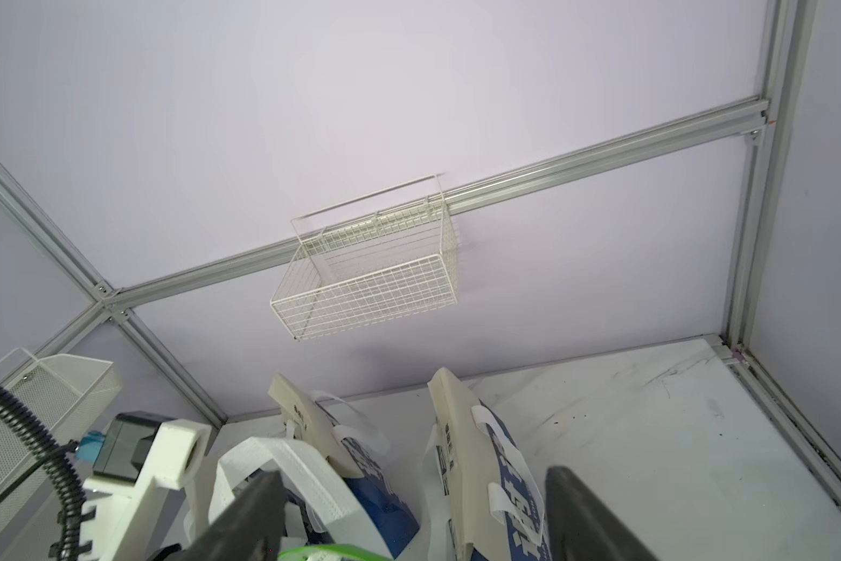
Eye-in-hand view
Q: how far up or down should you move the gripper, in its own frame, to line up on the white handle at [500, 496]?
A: 25.9 centimeters down
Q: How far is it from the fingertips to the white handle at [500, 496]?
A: about 32.7 centimeters
